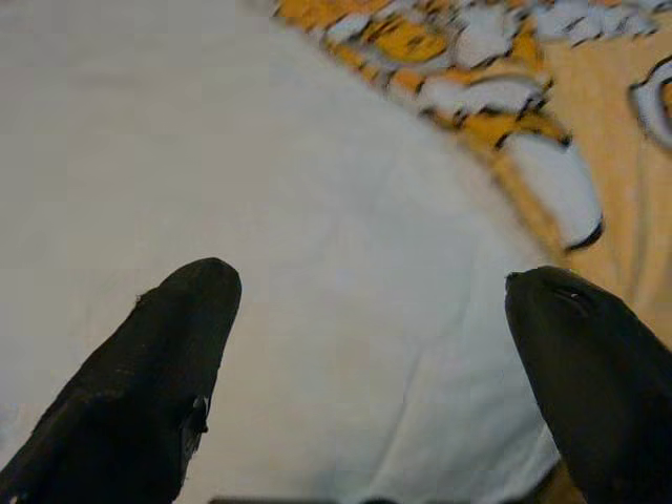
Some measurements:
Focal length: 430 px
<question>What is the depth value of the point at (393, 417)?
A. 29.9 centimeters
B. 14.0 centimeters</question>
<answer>A</answer>
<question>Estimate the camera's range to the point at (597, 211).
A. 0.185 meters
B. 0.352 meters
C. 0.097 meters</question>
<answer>B</answer>
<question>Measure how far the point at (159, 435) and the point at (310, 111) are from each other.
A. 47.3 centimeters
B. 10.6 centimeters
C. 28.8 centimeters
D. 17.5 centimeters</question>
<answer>A</answer>
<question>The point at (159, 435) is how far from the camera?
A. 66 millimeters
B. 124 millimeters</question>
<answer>A</answer>
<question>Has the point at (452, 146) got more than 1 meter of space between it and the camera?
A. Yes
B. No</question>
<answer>B</answer>
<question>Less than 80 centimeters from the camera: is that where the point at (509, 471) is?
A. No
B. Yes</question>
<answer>B</answer>
